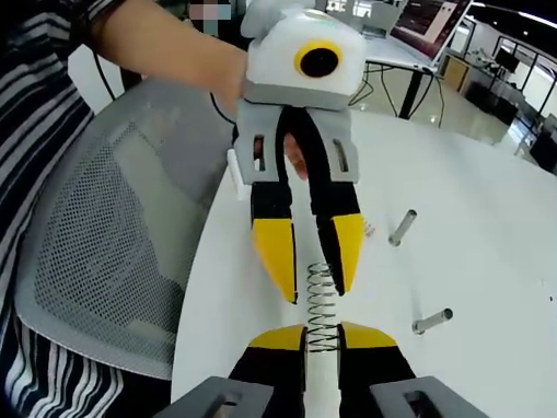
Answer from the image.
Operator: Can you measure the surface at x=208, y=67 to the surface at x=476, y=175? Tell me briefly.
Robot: ~20.7 inches
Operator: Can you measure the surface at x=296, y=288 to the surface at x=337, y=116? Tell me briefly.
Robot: ~4.8 inches
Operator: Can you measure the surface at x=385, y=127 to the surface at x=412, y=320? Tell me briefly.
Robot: ~16.2 inches
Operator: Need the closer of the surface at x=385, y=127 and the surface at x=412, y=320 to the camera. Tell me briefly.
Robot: The closer one is the surface at x=412, y=320.
